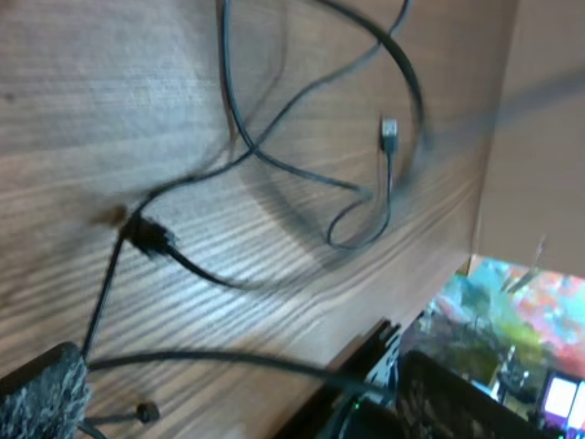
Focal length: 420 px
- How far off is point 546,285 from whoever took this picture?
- Estimated at 2.183 m.
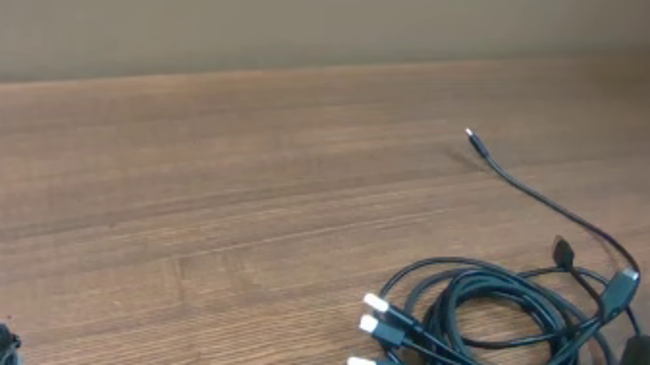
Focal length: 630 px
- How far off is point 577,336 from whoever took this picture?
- Estimated at 0.341 m.
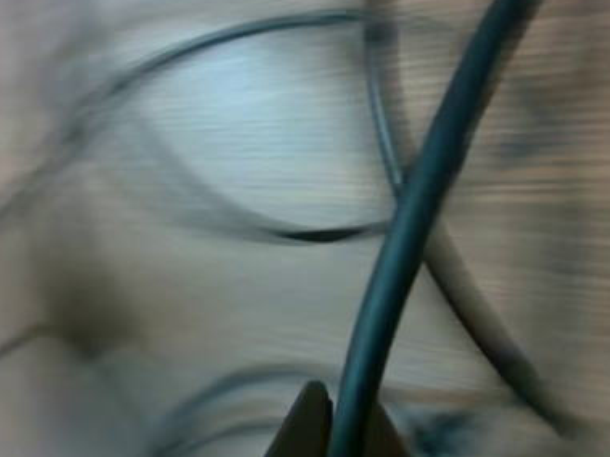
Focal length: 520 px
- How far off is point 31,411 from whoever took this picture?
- Estimated at 0.292 m.
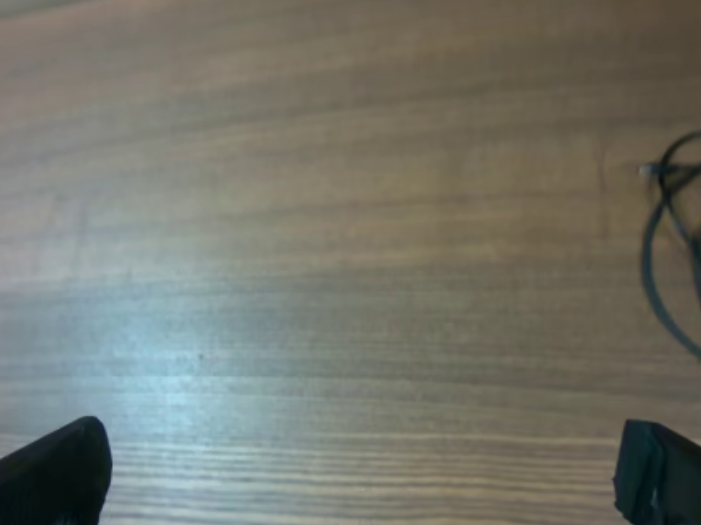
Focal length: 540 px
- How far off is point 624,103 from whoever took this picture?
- Estimated at 0.396 m.
